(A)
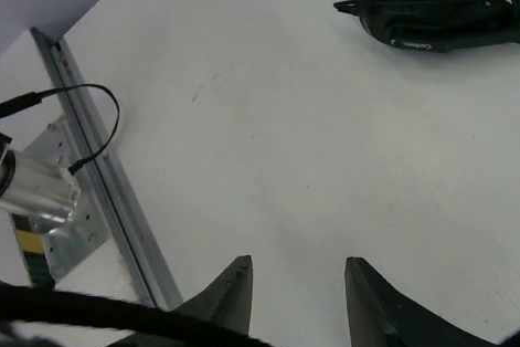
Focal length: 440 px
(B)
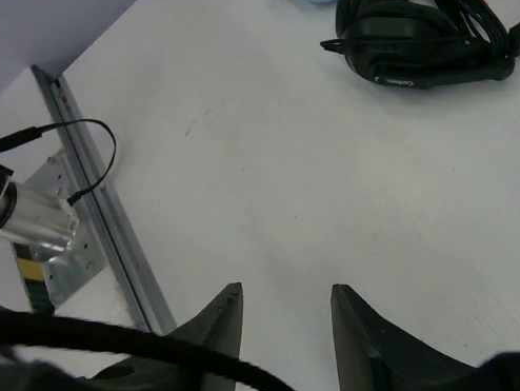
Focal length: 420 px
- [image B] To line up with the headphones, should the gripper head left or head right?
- Right.
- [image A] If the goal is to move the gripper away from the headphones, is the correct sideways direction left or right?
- Left.
